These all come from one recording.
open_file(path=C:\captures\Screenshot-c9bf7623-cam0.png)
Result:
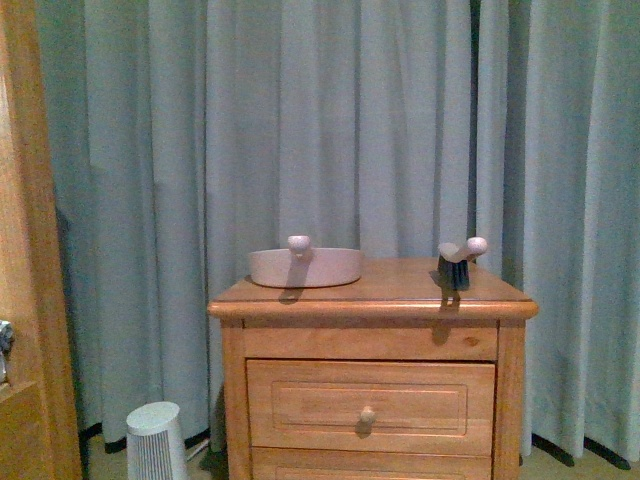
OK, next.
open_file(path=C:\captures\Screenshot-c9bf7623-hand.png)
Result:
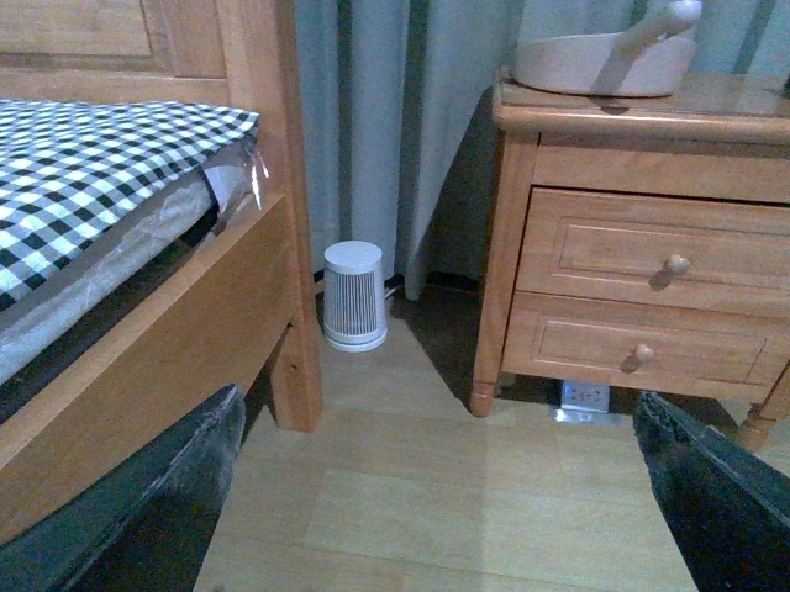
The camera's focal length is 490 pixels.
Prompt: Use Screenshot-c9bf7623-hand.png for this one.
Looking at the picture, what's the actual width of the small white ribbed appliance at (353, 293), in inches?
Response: 4.8

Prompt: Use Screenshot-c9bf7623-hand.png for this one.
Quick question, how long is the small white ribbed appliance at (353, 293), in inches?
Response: 8.7

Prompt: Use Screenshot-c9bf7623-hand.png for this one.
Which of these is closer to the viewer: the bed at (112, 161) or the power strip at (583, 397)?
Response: bed

